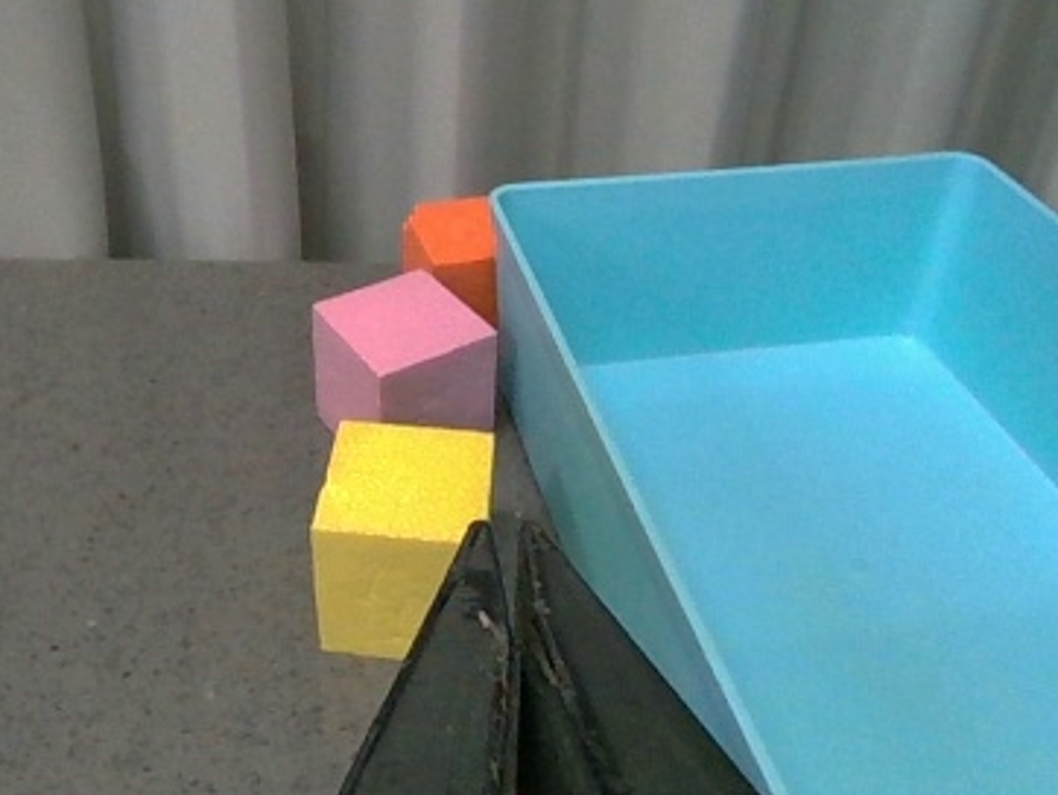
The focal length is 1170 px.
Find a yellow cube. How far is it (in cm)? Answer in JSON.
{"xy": [404, 530], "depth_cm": 38.6}
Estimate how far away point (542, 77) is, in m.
0.682
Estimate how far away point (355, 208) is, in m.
0.709
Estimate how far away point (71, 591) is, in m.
0.452
